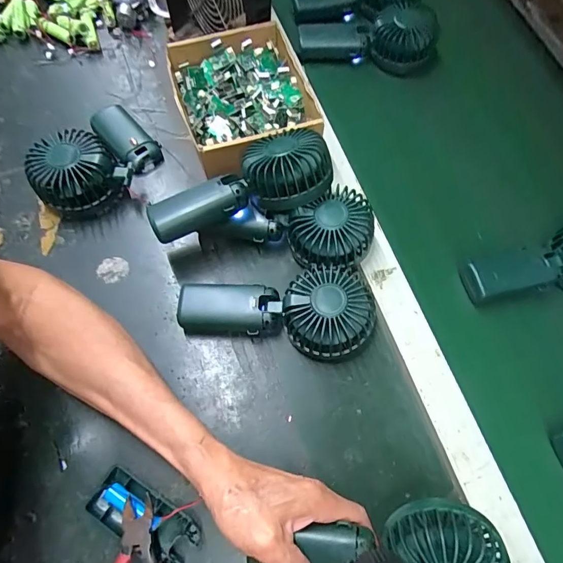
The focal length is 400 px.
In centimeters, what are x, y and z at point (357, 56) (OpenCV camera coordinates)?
(10.2, -29.3, 57.1)

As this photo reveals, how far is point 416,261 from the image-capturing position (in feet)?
2.309

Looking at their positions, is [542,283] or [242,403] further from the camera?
[542,283]

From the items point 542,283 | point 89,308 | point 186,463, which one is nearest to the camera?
point 186,463

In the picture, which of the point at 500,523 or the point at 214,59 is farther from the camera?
the point at 214,59

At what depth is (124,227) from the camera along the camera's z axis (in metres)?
0.457

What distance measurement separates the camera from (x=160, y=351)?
0.385 metres

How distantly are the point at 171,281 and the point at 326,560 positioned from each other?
0.293 m

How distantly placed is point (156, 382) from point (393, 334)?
0.739ft

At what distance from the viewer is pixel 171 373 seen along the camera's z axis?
376 mm

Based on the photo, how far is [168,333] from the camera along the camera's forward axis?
1.292 feet

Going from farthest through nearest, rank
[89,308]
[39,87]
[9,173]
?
1. [39,87]
2. [9,173]
3. [89,308]

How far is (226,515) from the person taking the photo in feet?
0.859

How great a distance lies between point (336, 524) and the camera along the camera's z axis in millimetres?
269

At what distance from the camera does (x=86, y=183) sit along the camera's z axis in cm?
43.4

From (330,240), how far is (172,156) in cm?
22.8

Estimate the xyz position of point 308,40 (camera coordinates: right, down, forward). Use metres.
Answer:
(0.035, -0.299, 0.549)

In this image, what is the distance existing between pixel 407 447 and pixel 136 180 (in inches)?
16.22

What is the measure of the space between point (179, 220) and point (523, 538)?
407 mm

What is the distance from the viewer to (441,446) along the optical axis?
33.9cm

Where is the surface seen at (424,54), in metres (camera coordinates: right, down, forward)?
(0.188, -0.291, 0.559)

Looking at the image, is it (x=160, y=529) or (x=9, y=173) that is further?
(x=9, y=173)

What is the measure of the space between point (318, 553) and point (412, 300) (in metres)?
0.252
